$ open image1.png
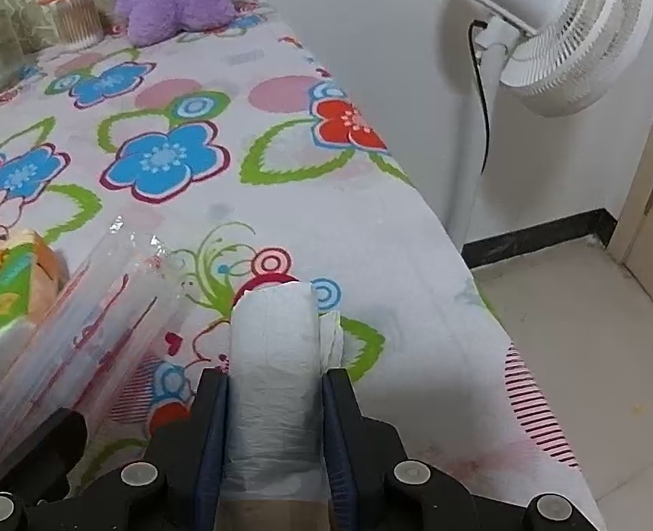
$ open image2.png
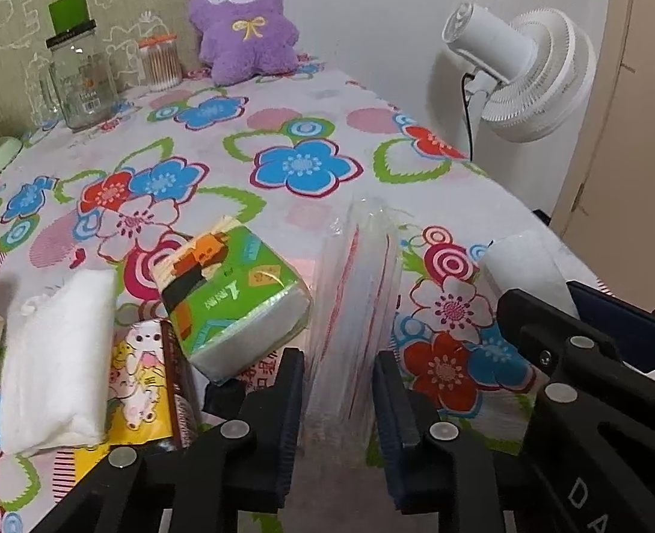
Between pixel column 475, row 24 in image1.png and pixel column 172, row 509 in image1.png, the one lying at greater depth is pixel column 475, row 24 in image1.png.
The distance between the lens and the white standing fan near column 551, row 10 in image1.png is 479mm.
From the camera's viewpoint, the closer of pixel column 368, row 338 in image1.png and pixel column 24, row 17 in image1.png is pixel column 368, row 338 in image1.png.
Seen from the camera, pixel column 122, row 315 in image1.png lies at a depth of 144mm.
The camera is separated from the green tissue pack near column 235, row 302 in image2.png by 137mm.
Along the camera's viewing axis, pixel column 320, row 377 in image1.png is 118mm out.
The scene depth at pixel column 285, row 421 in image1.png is 109mm.
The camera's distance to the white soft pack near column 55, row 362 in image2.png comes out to 102mm.
